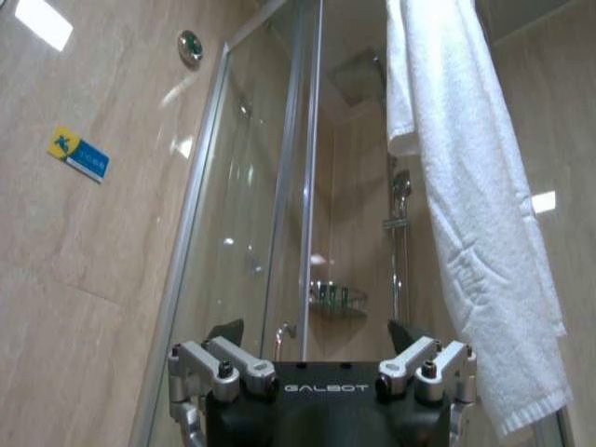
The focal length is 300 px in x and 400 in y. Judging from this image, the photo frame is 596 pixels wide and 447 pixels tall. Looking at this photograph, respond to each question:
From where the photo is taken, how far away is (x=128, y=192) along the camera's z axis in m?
0.835

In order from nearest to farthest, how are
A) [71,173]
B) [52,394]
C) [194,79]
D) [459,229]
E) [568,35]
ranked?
[459,229]
[52,394]
[71,173]
[194,79]
[568,35]

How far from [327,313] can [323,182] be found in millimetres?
560

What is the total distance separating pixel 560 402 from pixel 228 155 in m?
0.905

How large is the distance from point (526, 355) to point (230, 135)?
90.9cm

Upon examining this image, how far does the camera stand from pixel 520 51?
4.494ft

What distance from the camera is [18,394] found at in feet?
1.973

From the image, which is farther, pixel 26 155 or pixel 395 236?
pixel 395 236

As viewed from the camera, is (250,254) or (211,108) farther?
(211,108)

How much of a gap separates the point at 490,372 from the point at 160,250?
2.715ft

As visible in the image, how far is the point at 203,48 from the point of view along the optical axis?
3.755 feet

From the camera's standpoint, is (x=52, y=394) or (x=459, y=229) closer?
(x=459, y=229)

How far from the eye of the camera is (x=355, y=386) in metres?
0.122

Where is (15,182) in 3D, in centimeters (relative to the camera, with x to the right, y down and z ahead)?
(-61.1, -7.3, 64.9)

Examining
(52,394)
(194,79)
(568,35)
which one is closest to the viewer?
(52,394)

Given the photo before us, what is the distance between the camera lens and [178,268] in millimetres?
895

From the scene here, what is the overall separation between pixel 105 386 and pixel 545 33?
1.896m

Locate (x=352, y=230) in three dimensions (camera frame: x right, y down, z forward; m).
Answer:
(0.281, 0.011, 1.636)

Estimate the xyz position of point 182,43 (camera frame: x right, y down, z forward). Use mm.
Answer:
(-412, -482, 1055)

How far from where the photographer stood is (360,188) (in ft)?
5.504

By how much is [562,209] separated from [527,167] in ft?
0.570

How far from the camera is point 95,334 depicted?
2.366ft

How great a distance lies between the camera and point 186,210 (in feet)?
3.149
